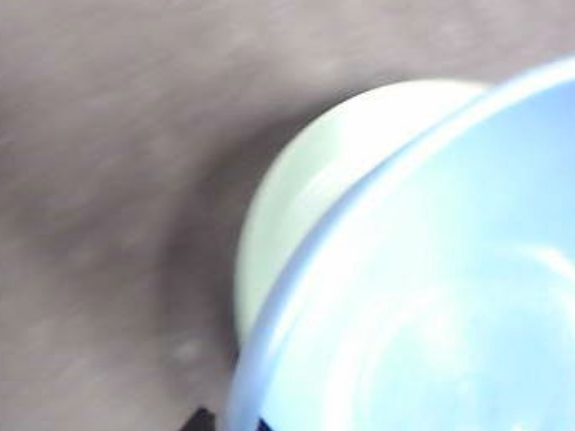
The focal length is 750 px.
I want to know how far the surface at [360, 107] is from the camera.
approximately 33.4cm
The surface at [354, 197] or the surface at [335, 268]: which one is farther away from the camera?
the surface at [335, 268]
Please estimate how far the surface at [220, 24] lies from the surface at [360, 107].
approximately 7.8cm
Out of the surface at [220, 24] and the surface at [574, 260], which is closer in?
the surface at [574, 260]
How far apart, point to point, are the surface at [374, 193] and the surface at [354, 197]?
approximately 0.3cm
